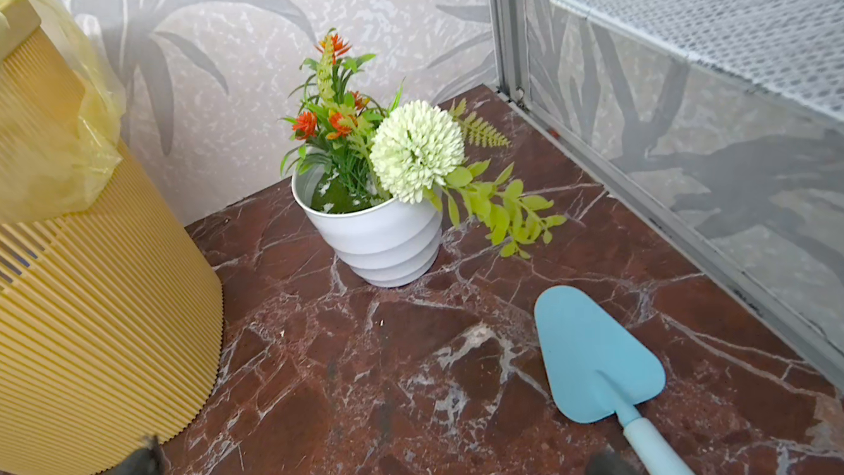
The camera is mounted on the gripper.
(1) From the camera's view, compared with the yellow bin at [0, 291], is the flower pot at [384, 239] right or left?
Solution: Right
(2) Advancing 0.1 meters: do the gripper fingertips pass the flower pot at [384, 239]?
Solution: Nope
